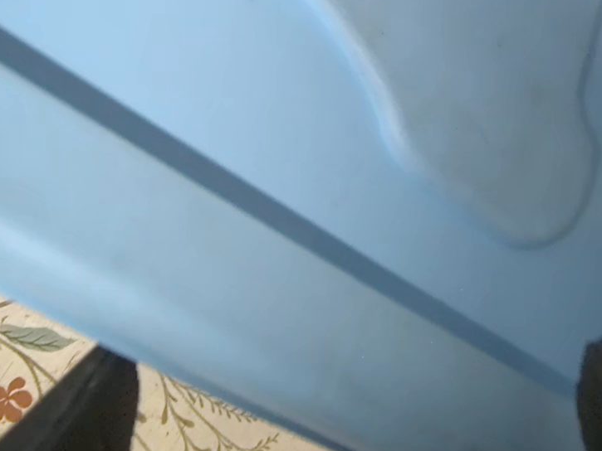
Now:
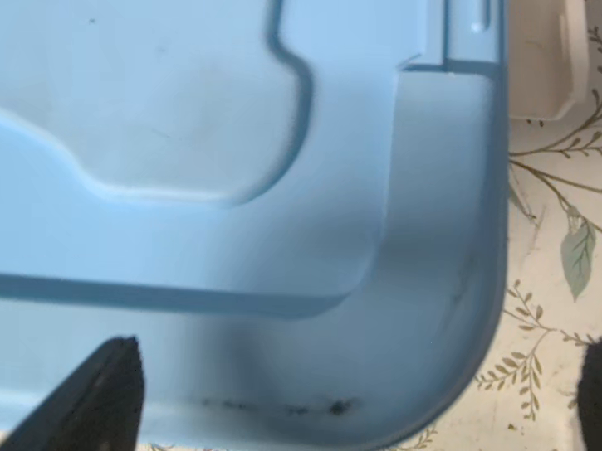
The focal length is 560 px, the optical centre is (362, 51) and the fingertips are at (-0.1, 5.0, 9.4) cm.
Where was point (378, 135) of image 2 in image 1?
out of view
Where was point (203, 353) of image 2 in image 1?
[487, 399]
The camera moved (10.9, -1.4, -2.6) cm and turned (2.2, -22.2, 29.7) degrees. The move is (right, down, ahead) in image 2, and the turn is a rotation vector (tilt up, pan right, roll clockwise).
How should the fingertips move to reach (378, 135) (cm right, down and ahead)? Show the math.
In image 1: out of view, so can't triangulate
Depth by eye ≈ 11.8 cm
Right of the camera = (x - centre x) × depth / focal length = (378 - 362) × 11.8 / 560 = 0.3 cm
Down from the camera = (y - centre y) × depth / focal length = (135 - 51) × 11.8 / 560 = 1.8 cm
Offset = (right, down, depth) - fingertips = (0.3, 1.8, 11.8) - (-0.1, 5.0, 9.4) = (0.4, -3.2, 2.4) cm
Would the fingertips close on that exact spot? no
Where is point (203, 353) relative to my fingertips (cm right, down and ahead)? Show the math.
In image 1: (487, 399)
Lens distortion: small
Without the rotation = (487, 399) rotated by (-2.2, 22.2, -29.7) degrees = (979, 321)
Parallax in x = 979 - 203 = 776 px
Pixels from centre = 979 - 362 = 617 px
Depth = (focal length × move right - pixels from centre × move ahead) / parallax = (560 × 10.9 - 617 × (-2.6)) / 776 = (6104 - (-1604.2)) / 776 = 7708.2 / 776 = 9.9 cm
Right of the camera ≈ -2.8 cm
Down from the camera ≈ 5.0 cm
Offset = (right, down, depth) - fingertips = (-2.8, 5.0, 9.9) - (-0.1, 5.0, 9.4) = (-2.7, 0.0, 0.5) cm
Would the fingertips close on that exact spot? maybe
